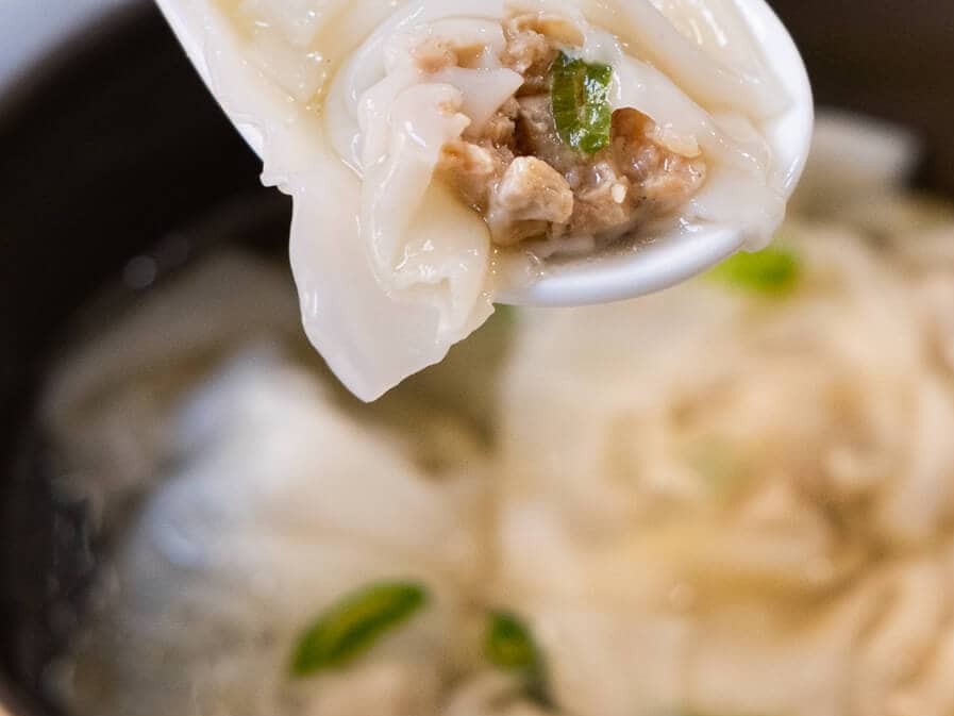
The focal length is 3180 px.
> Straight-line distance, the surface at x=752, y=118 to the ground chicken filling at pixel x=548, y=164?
17 mm
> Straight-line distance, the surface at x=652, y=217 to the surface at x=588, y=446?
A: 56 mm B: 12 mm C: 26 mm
A
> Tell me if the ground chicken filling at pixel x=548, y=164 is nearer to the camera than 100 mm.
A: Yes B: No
B
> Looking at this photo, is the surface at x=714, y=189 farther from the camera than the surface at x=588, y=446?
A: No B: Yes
A
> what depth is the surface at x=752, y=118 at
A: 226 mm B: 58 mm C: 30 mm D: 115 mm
A
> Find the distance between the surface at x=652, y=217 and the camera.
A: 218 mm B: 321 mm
A
